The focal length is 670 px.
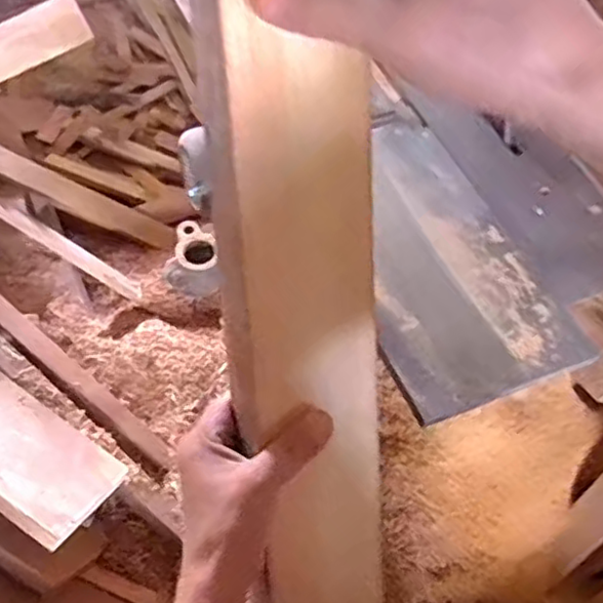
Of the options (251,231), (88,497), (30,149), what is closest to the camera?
(251,231)

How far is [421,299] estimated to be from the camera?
925 millimetres

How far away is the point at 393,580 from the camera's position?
48.30 inches

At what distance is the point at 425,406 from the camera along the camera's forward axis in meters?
0.85

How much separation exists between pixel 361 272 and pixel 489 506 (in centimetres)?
94.8

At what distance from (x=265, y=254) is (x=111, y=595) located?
1041 mm

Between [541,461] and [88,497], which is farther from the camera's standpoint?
[541,461]

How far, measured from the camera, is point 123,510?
127.7 cm

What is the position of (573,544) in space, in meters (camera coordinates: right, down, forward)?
(0.496, 0.450, 1.224)

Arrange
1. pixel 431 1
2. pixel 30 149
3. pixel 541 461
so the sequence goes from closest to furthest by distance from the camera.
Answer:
pixel 431 1
pixel 541 461
pixel 30 149

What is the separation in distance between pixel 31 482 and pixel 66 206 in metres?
0.88

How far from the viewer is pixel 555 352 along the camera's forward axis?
2.983 feet

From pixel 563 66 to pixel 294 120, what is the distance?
15.5 centimetres

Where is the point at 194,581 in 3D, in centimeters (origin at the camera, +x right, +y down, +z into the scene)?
(-6.6, 17.4, 39.0)

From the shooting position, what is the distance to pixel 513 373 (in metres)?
0.90

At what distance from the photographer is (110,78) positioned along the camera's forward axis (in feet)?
7.26

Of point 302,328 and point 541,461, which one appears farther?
point 541,461

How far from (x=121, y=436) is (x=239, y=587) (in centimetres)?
96.2

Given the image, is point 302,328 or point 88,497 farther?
point 88,497

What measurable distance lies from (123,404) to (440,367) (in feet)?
2.33

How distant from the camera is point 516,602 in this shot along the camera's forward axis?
125.2 centimetres

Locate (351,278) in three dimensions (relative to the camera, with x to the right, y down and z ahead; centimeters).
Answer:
(2.9, -1.1, 42.4)

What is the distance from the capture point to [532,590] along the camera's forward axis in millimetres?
1248
